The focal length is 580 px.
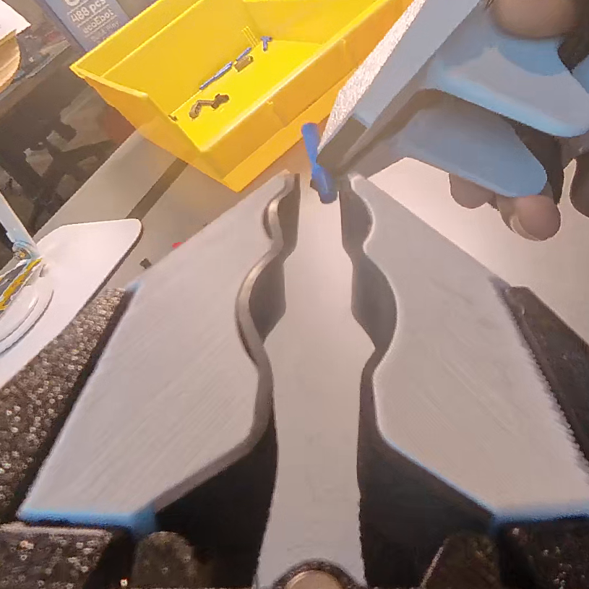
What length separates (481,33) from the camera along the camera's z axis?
0.156 meters

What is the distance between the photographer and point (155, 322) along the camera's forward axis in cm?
9.2

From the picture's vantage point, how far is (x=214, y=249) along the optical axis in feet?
0.350

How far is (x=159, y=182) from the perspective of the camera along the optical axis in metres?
0.548

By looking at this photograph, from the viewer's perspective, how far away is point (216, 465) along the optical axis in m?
0.071

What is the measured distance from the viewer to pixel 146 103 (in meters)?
0.398
